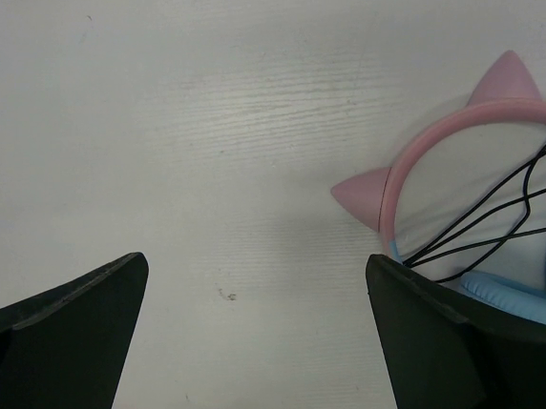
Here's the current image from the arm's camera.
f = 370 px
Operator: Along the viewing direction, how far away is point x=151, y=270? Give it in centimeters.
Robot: 34.3 cm
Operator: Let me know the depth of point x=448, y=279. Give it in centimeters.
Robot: 31.2 cm
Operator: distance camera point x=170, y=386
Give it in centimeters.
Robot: 35.9 cm
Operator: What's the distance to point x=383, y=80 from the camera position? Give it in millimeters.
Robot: 297 mm
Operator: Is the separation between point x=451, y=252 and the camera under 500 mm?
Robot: Yes
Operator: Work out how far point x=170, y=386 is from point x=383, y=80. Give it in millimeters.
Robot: 341 mm
